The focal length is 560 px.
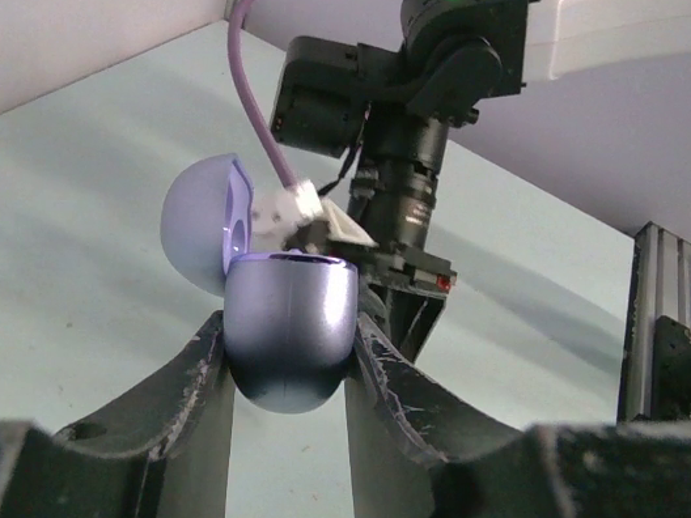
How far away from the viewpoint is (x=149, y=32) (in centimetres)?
74.4

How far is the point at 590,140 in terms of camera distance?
829 millimetres

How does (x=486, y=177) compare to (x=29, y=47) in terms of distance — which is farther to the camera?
(x=486, y=177)

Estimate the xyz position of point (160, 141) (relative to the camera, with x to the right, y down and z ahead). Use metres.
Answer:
(-0.213, -0.135, 0.630)

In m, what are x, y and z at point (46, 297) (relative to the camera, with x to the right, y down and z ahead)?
(-0.248, 0.032, 0.448)

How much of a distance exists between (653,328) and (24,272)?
669mm

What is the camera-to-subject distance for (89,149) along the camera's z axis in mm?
583

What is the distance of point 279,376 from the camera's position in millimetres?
98

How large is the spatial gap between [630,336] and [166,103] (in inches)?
24.27

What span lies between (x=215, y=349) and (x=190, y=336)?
0.379m

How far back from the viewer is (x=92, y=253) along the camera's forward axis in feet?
1.617

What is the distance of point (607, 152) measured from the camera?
2.719 ft

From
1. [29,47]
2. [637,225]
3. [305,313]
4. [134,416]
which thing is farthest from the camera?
[637,225]

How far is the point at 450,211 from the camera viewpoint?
722mm

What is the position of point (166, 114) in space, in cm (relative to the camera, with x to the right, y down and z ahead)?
(-21.8, -17.6, 66.8)

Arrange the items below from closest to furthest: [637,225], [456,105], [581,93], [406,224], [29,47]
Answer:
[456,105]
[406,224]
[29,47]
[581,93]
[637,225]

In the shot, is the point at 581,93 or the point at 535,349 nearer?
the point at 535,349

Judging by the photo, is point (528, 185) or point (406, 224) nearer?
point (406, 224)

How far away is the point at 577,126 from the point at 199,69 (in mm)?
540

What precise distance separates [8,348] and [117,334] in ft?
0.263

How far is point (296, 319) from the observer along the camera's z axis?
110 millimetres

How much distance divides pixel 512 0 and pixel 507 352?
14.50 inches

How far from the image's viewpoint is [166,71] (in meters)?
0.733
